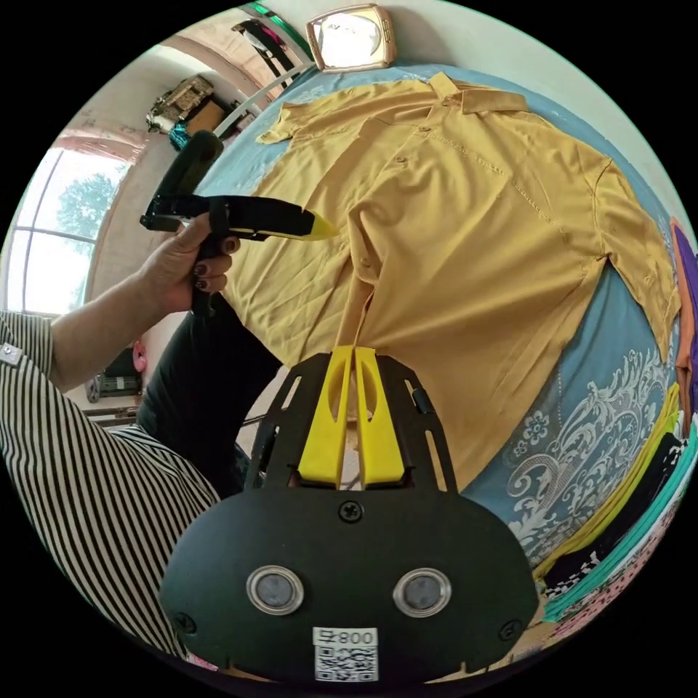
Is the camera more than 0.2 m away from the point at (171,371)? Yes.
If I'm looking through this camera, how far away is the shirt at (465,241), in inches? Its depth is about 8.1 in.
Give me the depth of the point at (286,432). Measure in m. About 0.071 m from the camera.
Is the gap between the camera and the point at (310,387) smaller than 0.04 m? No.
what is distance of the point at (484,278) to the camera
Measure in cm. That's 19.7 cm.
